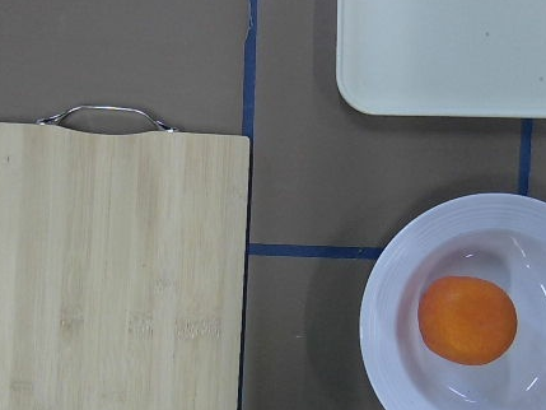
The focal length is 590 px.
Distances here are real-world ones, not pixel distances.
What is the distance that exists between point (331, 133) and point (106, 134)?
192 millimetres

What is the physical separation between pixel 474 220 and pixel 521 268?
6.4 cm

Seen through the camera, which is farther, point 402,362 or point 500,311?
point 402,362

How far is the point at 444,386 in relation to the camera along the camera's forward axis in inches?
19.77

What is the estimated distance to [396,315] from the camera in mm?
491

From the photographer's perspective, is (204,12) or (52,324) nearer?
(52,324)

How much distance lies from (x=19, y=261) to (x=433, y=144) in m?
0.365

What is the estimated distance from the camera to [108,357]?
1.575 feet

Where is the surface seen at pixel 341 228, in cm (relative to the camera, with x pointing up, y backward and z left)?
(-2.1, -51.5, -5.9)

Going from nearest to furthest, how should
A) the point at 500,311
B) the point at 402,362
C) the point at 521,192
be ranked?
the point at 500,311 → the point at 402,362 → the point at 521,192

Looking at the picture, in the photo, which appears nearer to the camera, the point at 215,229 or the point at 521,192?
the point at 215,229

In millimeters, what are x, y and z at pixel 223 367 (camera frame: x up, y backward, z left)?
(-137, -488, 42)

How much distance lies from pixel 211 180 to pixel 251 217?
0.047 m

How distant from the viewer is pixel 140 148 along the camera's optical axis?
0.490 m

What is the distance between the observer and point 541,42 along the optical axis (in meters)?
0.532

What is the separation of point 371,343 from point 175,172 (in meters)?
0.216

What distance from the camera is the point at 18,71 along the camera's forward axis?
49.4 centimetres

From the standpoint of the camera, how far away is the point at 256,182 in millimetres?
509

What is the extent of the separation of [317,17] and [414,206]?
7.19 inches

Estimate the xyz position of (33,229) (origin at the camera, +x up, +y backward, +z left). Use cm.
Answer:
(-2.0, -47.9, 19.8)

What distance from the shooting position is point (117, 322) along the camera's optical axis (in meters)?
0.482

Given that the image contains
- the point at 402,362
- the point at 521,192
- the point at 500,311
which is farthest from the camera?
the point at 521,192

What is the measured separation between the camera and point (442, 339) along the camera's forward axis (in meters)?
0.475
